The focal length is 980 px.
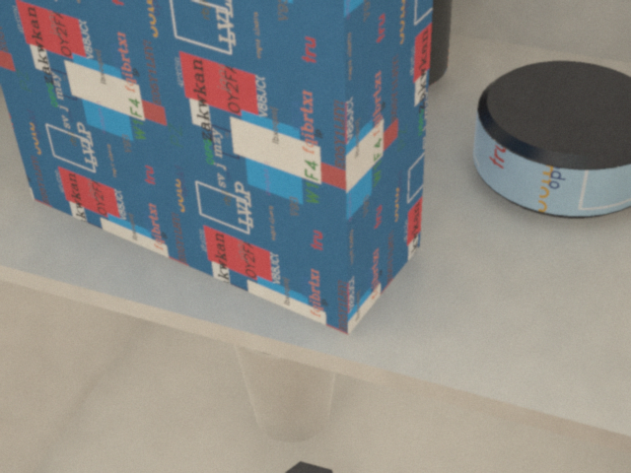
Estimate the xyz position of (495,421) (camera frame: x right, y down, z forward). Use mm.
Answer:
(127, 130, 688)

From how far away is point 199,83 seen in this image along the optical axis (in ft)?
1.14

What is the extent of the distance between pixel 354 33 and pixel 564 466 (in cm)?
44.4

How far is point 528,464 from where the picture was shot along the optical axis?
2.163 ft

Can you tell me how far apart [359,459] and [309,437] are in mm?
39

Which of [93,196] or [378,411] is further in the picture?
[378,411]

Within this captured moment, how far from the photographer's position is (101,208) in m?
0.43

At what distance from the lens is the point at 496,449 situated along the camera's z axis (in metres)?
0.67

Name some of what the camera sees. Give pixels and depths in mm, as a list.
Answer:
- can (557, 139): 421 mm

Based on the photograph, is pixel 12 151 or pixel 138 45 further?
pixel 12 151

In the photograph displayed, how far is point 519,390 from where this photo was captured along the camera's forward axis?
36.1cm

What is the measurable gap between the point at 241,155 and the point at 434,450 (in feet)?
1.24

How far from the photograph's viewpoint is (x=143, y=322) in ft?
2.53

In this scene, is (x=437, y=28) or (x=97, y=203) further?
(x=437, y=28)

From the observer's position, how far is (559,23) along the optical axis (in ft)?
1.75

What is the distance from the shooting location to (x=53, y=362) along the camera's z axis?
66.1 centimetres

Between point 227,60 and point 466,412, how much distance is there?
1.411 feet

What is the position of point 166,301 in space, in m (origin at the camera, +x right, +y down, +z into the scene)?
(-0.062, 0.027, 0.403)
